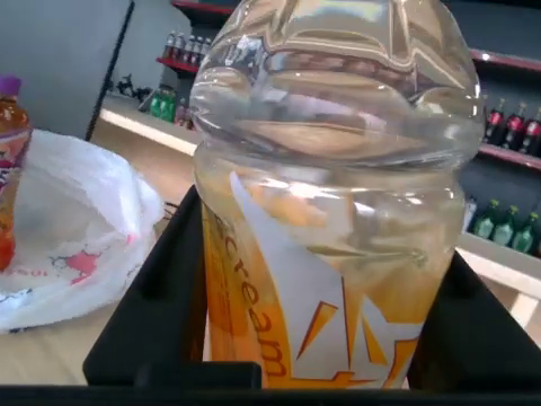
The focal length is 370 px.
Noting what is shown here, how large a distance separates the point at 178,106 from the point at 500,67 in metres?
1.726

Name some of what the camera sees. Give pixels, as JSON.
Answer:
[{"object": "orange bottle", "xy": [333, 214]}]

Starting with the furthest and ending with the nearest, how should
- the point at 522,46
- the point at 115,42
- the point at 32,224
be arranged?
1. the point at 522,46
2. the point at 115,42
3. the point at 32,224

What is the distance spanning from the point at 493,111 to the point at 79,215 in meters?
1.779

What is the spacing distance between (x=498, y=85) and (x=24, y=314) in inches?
76.00

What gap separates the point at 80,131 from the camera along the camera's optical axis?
0.671 metres

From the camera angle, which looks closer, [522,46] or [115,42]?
[115,42]

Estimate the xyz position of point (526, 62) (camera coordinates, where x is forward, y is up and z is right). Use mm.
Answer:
(1435, 554, 1011)

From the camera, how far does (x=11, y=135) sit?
1.256 ft

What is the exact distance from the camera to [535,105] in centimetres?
159.5

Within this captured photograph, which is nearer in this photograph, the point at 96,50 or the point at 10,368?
the point at 10,368

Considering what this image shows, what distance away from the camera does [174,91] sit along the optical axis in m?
2.356

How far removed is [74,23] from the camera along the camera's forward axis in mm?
677

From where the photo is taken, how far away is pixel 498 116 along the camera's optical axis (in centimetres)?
164.3

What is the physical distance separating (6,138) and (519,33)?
1.973m

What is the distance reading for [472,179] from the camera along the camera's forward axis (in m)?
1.825

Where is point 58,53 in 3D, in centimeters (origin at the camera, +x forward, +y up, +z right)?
(68.5, 28.3, -40.2)

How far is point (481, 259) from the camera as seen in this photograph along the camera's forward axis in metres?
0.398
